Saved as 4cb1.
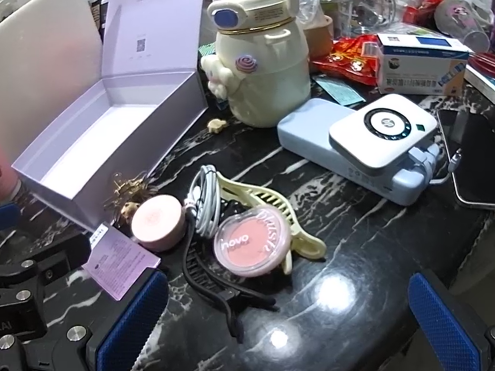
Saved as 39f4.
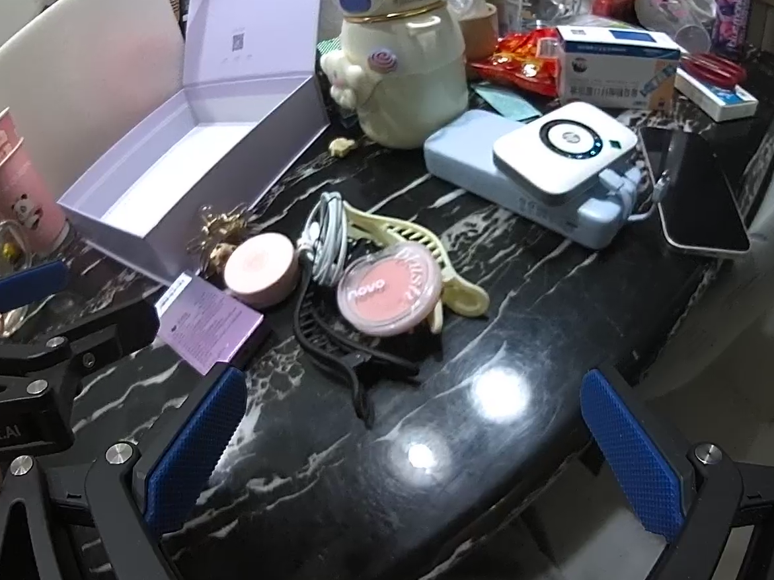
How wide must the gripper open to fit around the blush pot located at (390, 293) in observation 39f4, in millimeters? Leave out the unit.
56
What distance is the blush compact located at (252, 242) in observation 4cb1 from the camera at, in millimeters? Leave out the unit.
197
